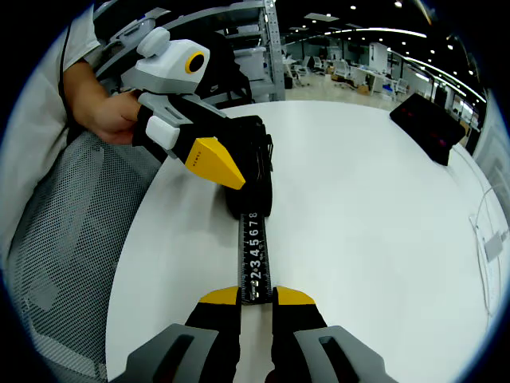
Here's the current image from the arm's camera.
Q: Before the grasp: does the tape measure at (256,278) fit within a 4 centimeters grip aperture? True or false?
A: True
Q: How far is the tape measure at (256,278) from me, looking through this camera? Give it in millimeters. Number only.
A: 113
